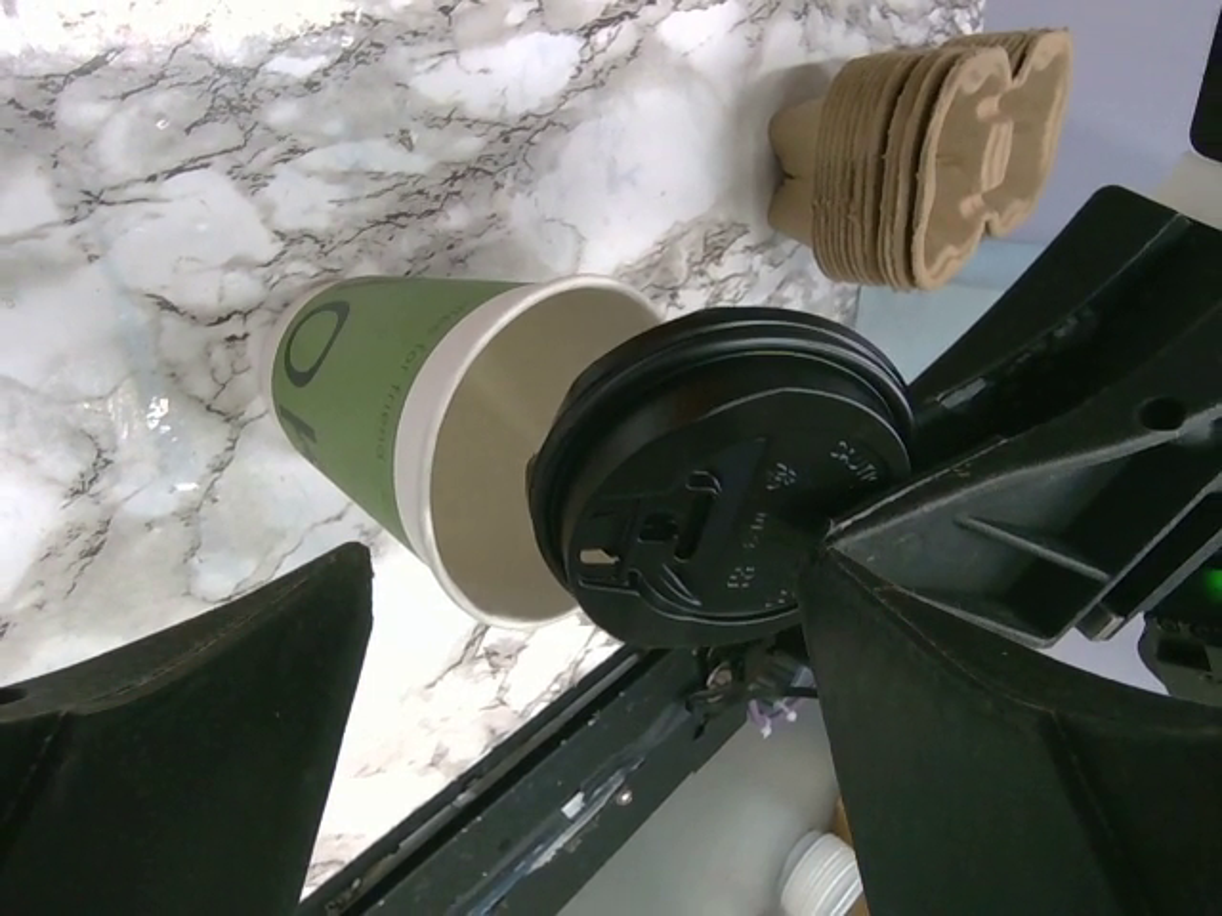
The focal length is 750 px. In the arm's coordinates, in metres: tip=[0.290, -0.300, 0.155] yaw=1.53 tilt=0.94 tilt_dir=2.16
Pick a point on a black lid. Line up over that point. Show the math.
Black lid: at (736, 478)
Going straight down, the gripper lands at: (568, 554)
Offset right in the image ≈ 0.022 m
Offset up in the image ≈ 0.017 m
Image right, in the arm's axes = (cos(yaw), sin(yaw)) = (cos(1.53), sin(1.53)) = (0.041, 0.999)
Image up, in the arm's axes = (-sin(yaw), cos(yaw)) = (-0.999, 0.041)
Move = offset right × image right + offset up × image up = 0.022 × (0.041, 0.999) + 0.017 × (-0.999, 0.041) = (-0.016, 0.023) m
Goal = tip + move = (0.290, -0.300) + (-0.016, 0.023) = (0.274, -0.277) m
Length of the move = √((-0.016)² + 0.023²) = 0.028 m
Lined up already (within 0.02 m)? 0.028 ≥ 0.02, so no
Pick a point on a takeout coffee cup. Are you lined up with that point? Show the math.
Takeout coffee cup: at (373, 411)
Going straight down, the gripper lands at: (568, 554)
Offset right in the image ≈ -0.010 m
Offset up in the image ≈ 0.022 m
Image right, in the arm's axes = (cos(yaw), sin(yaw)) = (cos(1.53), sin(1.53)) = (0.041, 0.999)
Image up, in the arm's axes = (-sin(yaw), cos(yaw)) = (-0.999, 0.041)
Move = offset right × image right + offset up × image up = -0.010 × (0.041, 0.999) + 0.022 × (-0.999, 0.041) = (-0.022, -0.009) m
Goal = tip + move = (0.290, -0.300) + (-0.022, -0.009) = (0.268, -0.309) m
Length of the move = √((-0.022)² + (-0.009)²) = 0.024 m
Lined up (within 0.02 m)? 0.024 ≥ 0.02, so no
